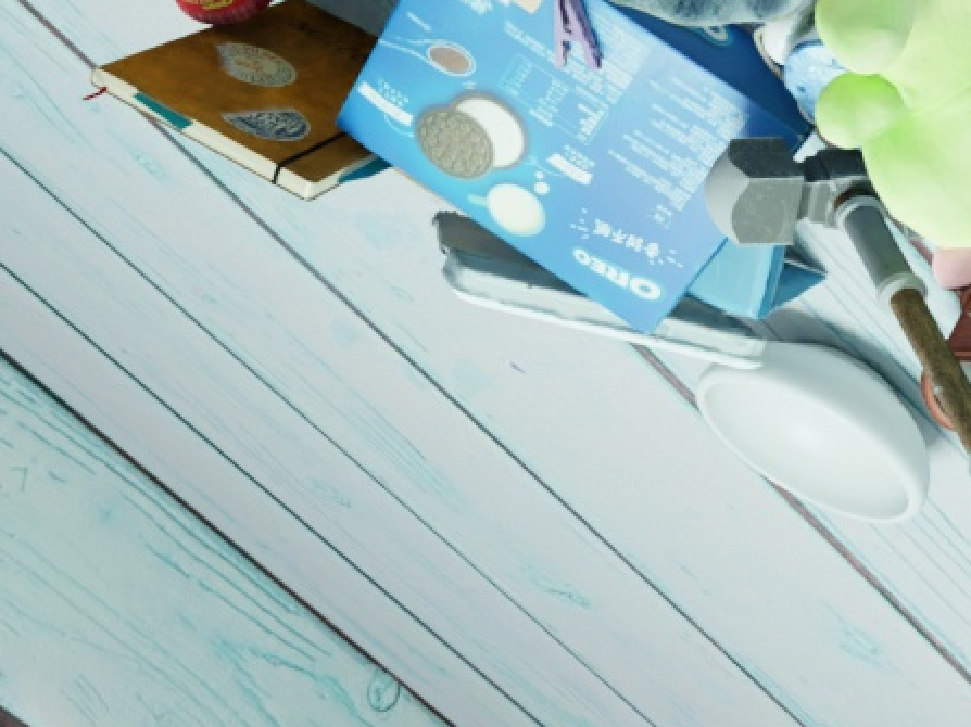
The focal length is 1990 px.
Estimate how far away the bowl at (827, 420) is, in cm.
140.2
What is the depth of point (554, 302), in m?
1.286
